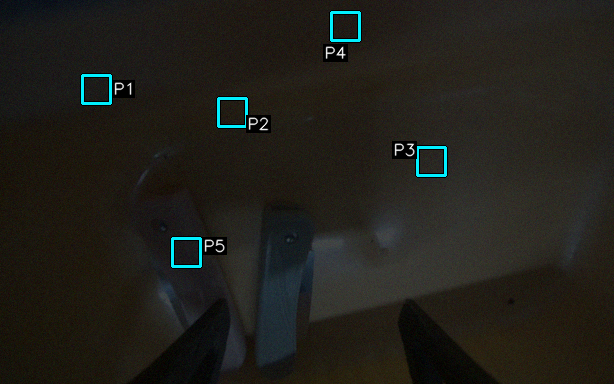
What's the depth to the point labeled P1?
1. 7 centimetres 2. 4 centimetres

1.

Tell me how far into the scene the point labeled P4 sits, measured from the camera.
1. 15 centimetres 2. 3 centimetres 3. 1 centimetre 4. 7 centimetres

4.

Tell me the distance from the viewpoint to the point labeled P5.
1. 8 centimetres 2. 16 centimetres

1.

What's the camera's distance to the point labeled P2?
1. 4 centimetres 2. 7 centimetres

2.

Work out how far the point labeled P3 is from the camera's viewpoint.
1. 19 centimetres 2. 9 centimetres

2.

